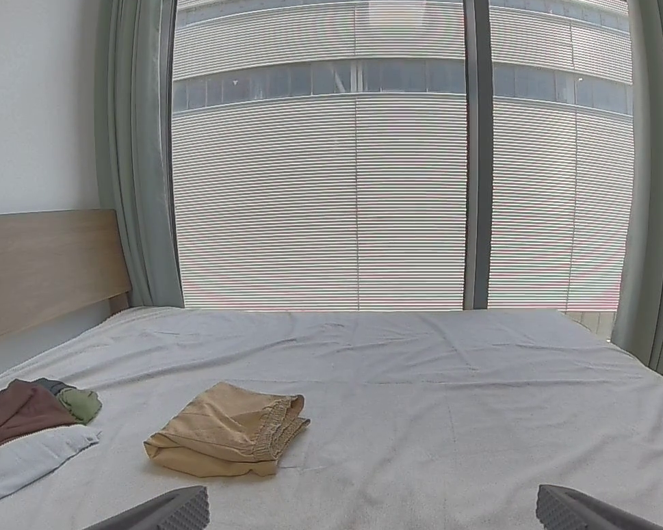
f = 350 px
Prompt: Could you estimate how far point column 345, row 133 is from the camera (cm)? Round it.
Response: approximately 151 cm

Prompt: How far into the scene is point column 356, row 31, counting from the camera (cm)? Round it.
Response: approximately 145 cm

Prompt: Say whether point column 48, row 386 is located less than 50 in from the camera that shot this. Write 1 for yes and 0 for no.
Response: 1

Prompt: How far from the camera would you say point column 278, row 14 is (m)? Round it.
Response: approximately 1.48 m

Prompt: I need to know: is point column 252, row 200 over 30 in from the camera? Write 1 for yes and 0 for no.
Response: 1

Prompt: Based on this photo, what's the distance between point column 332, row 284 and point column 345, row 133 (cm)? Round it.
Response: approximately 66 cm

